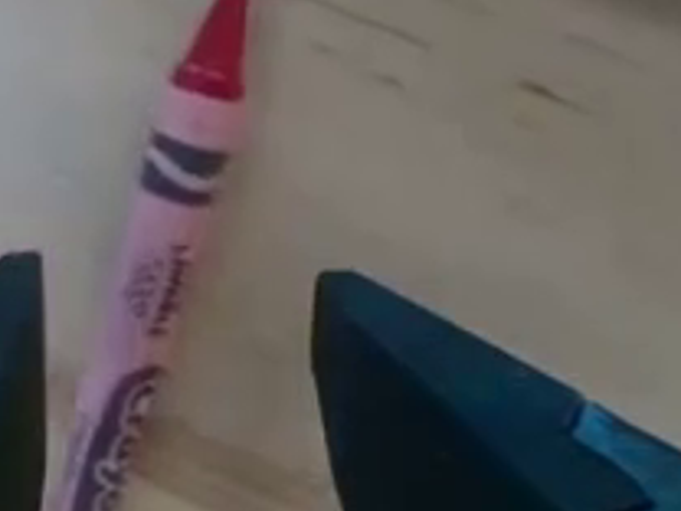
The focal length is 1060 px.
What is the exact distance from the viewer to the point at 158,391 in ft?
0.426

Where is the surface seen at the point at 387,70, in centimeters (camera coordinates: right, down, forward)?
(0.5, -2.0, 11.9)

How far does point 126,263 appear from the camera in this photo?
12.4 cm

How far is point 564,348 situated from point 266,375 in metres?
0.033

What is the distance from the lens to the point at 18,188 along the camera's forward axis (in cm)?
12.5

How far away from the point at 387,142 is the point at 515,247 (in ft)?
0.058

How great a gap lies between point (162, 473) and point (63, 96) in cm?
4.7

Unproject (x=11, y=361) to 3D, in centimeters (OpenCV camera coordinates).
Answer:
(-2.5, 0.8, 7.9)

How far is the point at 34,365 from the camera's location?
0.084 metres

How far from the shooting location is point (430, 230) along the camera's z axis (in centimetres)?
12.3

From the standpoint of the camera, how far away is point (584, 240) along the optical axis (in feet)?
0.400

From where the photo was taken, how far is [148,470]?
132 mm

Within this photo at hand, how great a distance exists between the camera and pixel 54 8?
12.0 cm

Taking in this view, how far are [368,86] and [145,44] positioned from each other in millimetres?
26

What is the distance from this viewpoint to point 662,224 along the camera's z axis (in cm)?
12.1

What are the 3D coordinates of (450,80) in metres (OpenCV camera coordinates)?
(0.011, -0.019, 0.119)
